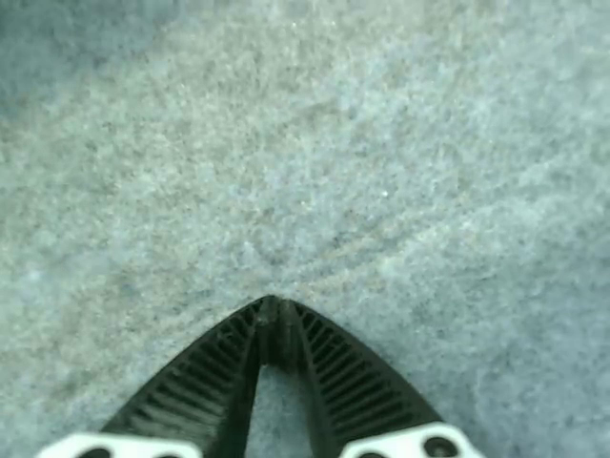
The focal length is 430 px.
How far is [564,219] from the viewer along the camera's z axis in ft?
0.364

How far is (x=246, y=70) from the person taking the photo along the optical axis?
0.391 feet

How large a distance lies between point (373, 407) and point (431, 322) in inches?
1.45

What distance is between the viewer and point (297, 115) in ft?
0.386

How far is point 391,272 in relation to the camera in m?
0.116

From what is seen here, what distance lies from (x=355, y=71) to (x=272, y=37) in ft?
0.081

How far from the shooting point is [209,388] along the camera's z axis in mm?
89

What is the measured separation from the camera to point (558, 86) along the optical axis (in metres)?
0.110

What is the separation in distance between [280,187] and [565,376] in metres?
0.089

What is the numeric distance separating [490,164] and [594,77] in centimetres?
3.3

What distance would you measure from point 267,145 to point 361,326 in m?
0.056

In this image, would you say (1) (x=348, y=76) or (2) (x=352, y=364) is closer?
(2) (x=352, y=364)

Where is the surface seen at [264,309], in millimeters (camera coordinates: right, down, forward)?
(-13, 21, 110)

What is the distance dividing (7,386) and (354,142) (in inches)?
4.99

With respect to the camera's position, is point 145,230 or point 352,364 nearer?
point 352,364

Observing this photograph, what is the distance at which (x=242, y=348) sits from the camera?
101mm

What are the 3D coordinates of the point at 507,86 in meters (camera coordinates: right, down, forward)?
(0.049, -0.037, 0.112)

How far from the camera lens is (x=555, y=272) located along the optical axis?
0.111 metres

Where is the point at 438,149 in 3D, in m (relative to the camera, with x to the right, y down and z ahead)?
(0.032, -0.021, 0.114)

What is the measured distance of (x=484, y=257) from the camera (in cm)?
11.3
